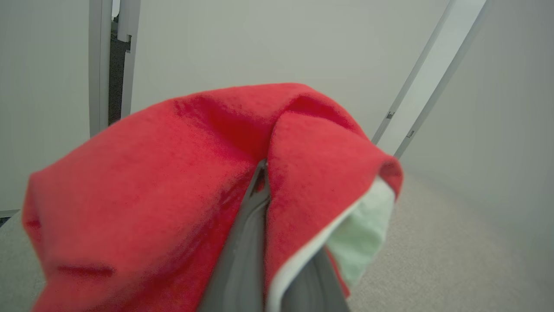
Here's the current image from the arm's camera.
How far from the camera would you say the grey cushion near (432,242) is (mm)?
332
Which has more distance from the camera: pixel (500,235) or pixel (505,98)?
pixel (505,98)
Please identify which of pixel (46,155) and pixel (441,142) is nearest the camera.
pixel (46,155)
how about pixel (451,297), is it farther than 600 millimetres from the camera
No.
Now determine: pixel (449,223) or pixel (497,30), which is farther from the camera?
pixel (497,30)
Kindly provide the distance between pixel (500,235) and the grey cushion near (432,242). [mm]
267
